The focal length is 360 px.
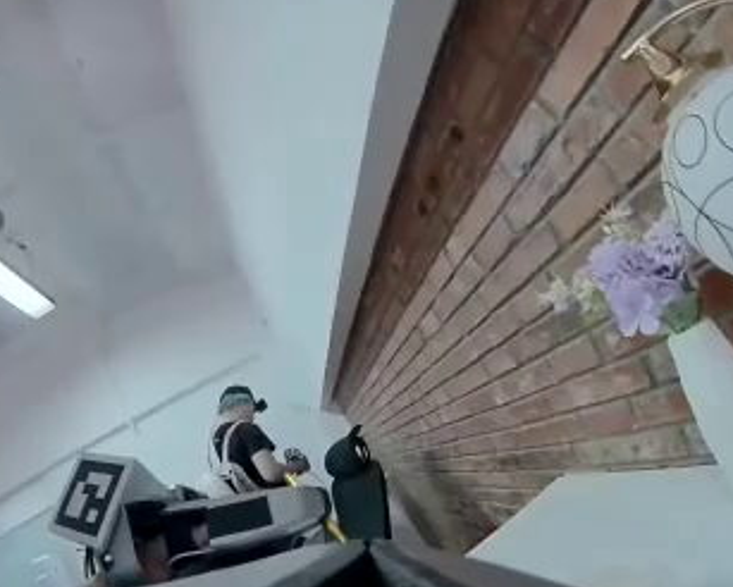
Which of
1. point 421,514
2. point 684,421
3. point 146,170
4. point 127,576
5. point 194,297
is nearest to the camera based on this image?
point 127,576

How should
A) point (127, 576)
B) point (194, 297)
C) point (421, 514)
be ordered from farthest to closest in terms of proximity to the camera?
point (194, 297) → point (421, 514) → point (127, 576)

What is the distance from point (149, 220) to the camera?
2.477 meters

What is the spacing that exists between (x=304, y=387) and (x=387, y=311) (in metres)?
1.843

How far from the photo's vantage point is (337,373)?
6.865 feet

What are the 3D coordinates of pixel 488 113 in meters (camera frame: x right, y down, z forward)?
(0.178, -0.274, 0.516)

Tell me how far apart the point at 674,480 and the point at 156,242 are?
320.3 cm

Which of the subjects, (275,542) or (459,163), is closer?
(275,542)

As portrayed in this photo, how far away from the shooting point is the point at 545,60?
0.400m

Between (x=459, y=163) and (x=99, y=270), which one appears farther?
(x=99, y=270)

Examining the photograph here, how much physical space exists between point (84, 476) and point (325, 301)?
1.006 meters

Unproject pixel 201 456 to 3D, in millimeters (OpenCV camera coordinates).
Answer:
(-1398, 1327, 2642)

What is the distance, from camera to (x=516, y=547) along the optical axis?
0.480 m

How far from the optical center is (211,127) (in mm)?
1585

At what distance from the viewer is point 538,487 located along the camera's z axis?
0.742m

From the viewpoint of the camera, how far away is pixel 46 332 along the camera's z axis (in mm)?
2661

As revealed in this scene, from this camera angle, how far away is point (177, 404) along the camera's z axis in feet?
9.170

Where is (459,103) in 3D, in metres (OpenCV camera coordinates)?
(0.146, -0.308, 0.556)

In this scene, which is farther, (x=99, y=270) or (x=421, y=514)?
(x=99, y=270)

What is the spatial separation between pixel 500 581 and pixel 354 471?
1344 millimetres

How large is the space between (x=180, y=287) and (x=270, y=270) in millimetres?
1870

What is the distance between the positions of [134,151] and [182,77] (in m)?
0.574

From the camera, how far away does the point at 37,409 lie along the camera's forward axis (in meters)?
2.499
